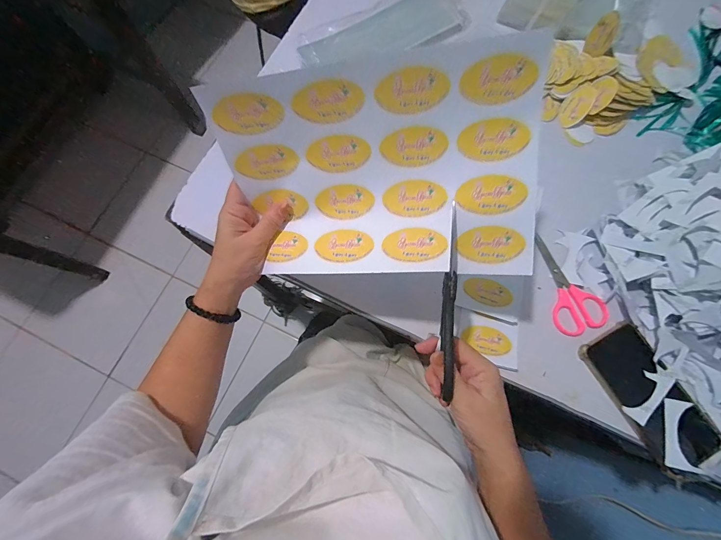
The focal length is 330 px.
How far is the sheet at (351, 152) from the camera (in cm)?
31.3
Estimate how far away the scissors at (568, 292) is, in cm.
44.0
